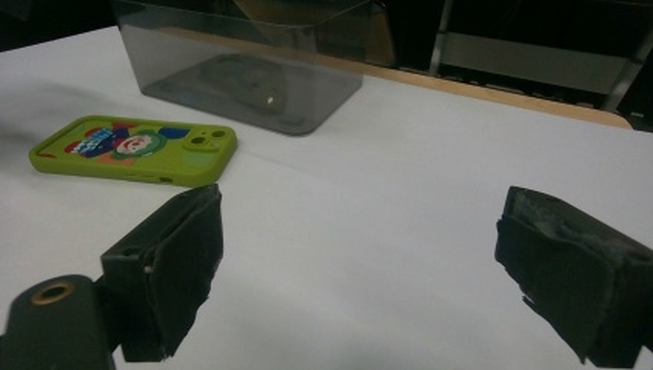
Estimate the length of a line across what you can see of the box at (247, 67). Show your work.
Physical size ≈ 24.2 cm
Edge pixels: (133, 67), (358, 67)
Size in the image = 358 - 133 = 225 px
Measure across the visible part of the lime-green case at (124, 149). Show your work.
Physical size ≈ 15.6 cm
Edge pixels: (41, 142), (230, 158)
Size in the image = √((230 - 41)² + (158 - 142)²) = 190 px
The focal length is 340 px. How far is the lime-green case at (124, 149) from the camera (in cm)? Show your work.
Depth = focal length · physical size / size in the image = 340 · 15.6 / 190 = 27.9 cm
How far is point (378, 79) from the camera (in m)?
0.439
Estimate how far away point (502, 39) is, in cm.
150.6
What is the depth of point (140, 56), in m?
0.344
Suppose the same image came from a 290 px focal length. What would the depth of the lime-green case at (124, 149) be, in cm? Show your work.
Depth = focal length · physical size / size in the image = 290 · 15.6 / 190 = 23.8 cm
